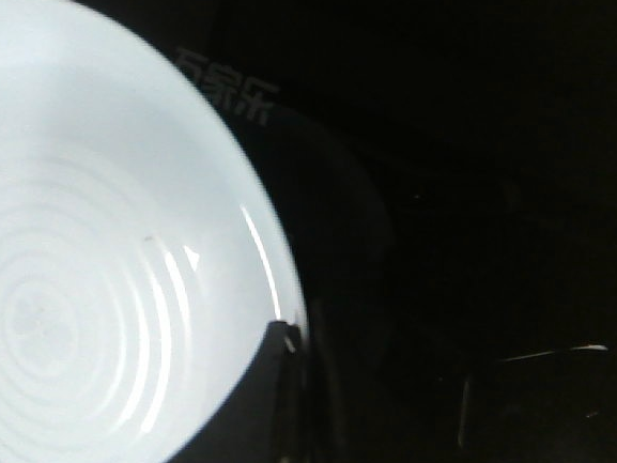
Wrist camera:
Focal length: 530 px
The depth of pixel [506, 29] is 16.7 centimetres.
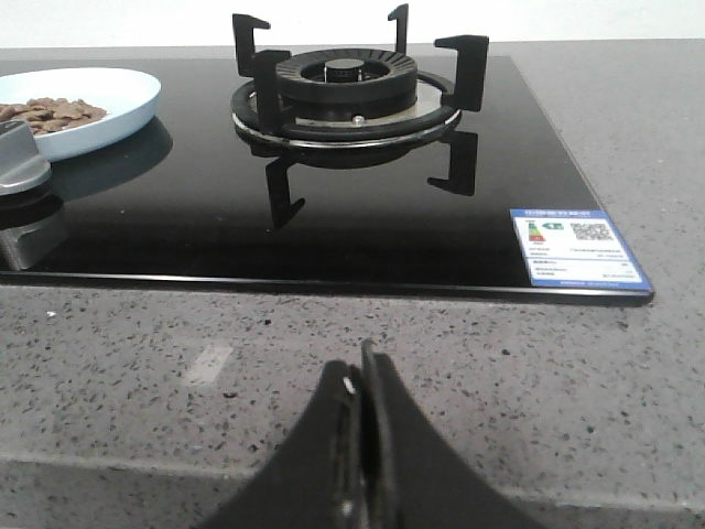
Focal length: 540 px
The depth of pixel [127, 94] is 44.7 centimetres.
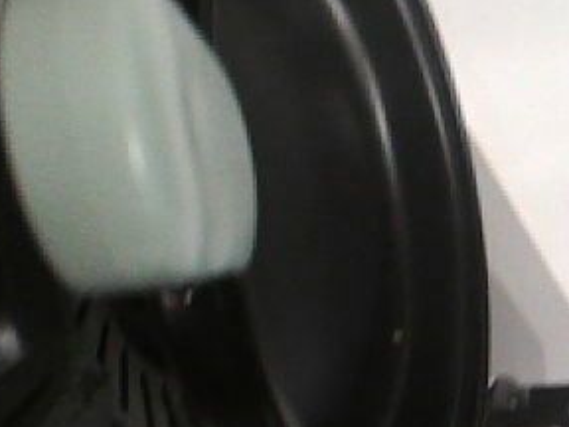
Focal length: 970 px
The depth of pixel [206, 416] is 18.1 centimetres.
